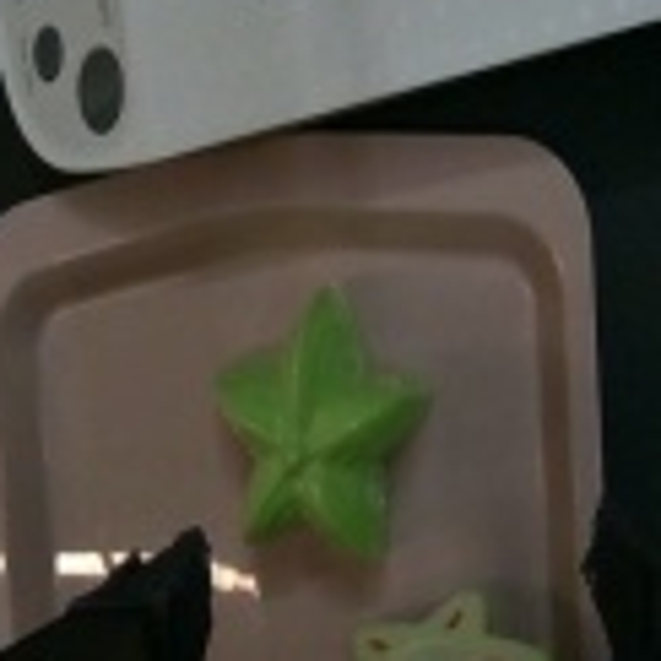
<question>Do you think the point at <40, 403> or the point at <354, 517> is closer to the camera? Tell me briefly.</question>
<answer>Pretty sure it's the point at <354, 517>.</answer>
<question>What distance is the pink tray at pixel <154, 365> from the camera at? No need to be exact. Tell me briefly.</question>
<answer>23 cm, roughly.</answer>
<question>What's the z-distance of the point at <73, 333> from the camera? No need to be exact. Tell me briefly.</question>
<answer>Maybe 24 cm.</answer>
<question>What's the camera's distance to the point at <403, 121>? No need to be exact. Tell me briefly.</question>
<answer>Somewhere near 22 cm.</answer>
